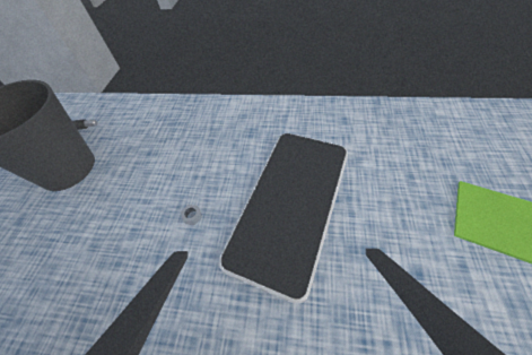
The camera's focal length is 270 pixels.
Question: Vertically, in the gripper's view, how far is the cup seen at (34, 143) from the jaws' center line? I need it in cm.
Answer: up by 5.4

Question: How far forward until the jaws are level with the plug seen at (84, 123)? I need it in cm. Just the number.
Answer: 20.4

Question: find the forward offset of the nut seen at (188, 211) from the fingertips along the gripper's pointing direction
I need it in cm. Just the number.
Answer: 10.7

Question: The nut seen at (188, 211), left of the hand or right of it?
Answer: left

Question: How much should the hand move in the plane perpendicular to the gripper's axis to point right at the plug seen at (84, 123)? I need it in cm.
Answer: left by 22.8, up by 7.0

